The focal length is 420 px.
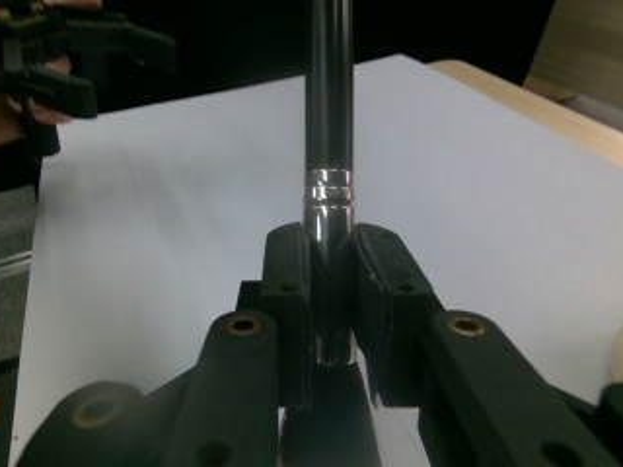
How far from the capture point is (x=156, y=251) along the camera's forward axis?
320 mm

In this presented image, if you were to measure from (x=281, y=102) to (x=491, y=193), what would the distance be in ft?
0.90

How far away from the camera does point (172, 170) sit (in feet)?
1.34

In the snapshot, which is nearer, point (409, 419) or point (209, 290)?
point (409, 419)

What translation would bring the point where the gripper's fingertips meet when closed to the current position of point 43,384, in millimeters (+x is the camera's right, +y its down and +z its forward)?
(-159, 82, 124)

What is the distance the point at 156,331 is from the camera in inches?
10.39

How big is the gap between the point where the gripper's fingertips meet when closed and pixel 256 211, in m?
0.25

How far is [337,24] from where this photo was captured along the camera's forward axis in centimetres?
9.1

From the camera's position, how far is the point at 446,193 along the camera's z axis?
370mm

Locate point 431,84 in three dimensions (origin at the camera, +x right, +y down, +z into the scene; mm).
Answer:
(153, -191, 548)

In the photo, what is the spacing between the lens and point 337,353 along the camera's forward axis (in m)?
0.09

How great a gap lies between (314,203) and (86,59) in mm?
302

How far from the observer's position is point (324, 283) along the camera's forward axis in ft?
0.29

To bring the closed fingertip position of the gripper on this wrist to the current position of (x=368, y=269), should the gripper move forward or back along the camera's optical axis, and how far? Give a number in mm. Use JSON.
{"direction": "back", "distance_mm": 29}

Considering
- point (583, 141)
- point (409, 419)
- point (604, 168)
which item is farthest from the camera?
point (583, 141)

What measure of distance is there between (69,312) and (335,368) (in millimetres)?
252

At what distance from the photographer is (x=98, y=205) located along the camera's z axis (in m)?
0.37

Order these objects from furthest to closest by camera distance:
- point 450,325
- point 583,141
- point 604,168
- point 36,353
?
point 583,141
point 604,168
point 36,353
point 450,325

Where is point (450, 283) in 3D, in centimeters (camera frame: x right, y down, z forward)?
(9.4, 3.4, 29.1)

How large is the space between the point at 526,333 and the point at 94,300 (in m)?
0.28

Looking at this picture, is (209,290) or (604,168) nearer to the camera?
(209,290)

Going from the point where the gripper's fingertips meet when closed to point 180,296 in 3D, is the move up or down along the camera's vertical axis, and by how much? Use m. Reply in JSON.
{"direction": "down", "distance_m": 0.037}

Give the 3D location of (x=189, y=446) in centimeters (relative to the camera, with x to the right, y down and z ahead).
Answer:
(-1.3, 2.3, 4.6)

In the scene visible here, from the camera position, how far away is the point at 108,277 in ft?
0.99

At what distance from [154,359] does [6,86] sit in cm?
18.1

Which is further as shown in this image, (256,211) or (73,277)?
(256,211)

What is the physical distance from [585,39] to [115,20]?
1610 mm
